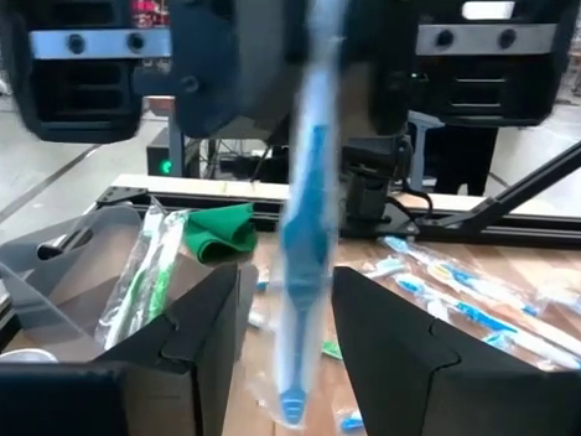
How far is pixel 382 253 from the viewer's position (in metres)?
0.527

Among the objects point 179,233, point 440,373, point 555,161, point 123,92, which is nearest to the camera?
point 440,373

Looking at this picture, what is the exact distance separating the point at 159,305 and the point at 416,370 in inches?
12.03

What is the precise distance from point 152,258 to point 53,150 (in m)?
3.661

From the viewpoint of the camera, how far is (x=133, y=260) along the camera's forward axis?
0.362m

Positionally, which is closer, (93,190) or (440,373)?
(440,373)

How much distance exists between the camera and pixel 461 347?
0.216 feet

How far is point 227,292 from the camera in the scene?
85 millimetres

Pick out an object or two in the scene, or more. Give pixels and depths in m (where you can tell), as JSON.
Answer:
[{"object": "grey bin", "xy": [71, 273], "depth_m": 0.376}, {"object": "held toothbrush", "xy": [301, 206]}]

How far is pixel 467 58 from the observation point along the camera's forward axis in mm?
148

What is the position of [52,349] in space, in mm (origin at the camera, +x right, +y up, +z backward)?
(-186, -104, -296)

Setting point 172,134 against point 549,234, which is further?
point 172,134

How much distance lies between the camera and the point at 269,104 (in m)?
0.093

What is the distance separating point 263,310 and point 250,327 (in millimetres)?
29

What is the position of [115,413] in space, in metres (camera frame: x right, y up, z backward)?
(-0.015, -0.017, -0.034)

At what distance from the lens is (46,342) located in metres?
0.299

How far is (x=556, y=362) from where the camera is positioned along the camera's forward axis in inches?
14.71

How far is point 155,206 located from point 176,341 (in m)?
0.375
